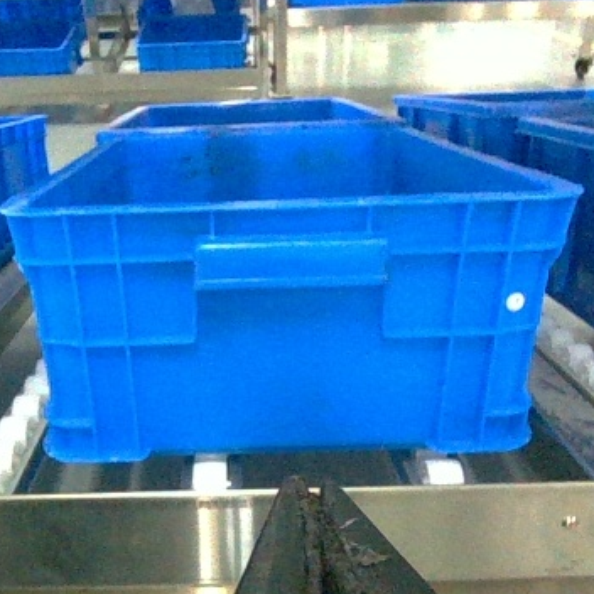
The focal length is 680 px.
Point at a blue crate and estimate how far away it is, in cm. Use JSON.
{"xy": [311, 286], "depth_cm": 35.6}
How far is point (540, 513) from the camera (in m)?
0.368
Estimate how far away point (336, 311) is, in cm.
38.0
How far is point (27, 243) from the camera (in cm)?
36.7
